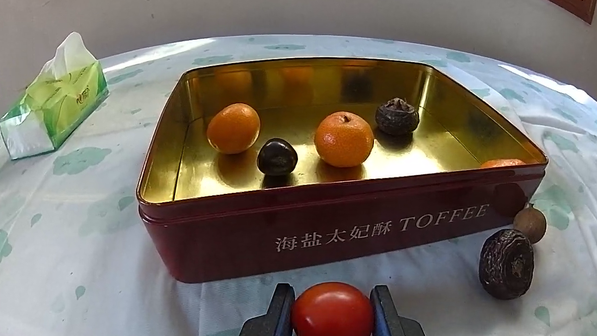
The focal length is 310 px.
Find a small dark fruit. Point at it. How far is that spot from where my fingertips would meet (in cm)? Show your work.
Where the fingertips would meet: pixel (330, 293), depth ~ 13.1 cm
Small dark fruit: pixel (277, 156), depth ~ 18.6 cm
Ahead = object depth - fingertip depth = 18.6 - 13.1 = 5.5 cm
Right of the fingertips ~ -3.3 cm
Down from the fingertips ~ -7.0 cm
Distance = sqrt(ahead**2 + right**2 + down**2) = sqrt(5.5**2 + (-3.3)**2 + (-7.0)**2) = 9.5 cm
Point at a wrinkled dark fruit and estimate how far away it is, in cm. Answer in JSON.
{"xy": [397, 117], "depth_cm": 23.7}
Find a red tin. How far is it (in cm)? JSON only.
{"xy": [330, 230], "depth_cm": 13.6}
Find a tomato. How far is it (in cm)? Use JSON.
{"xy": [332, 322], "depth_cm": 9.9}
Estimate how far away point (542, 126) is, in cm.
32.4
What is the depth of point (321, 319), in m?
0.099
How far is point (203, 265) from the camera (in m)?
0.130
